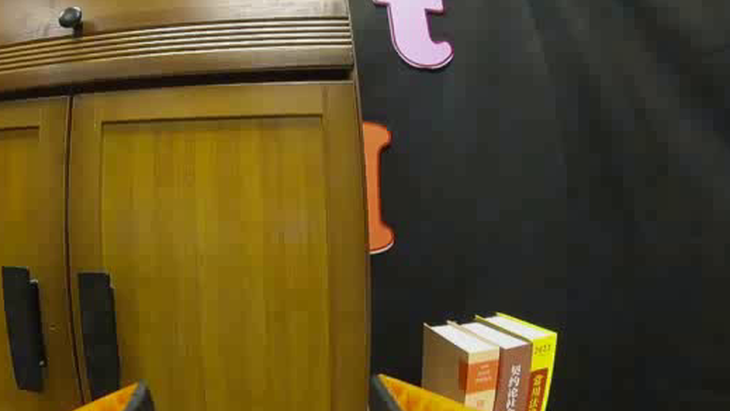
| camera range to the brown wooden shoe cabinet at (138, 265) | 38.8cm |
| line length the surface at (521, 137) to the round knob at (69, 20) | 102.2cm |
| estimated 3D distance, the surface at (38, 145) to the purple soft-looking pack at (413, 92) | Not found |
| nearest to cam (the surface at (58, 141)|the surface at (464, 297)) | The surface at (58, 141) |
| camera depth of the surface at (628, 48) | 92.5cm |
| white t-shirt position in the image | White t-shirt not visible |
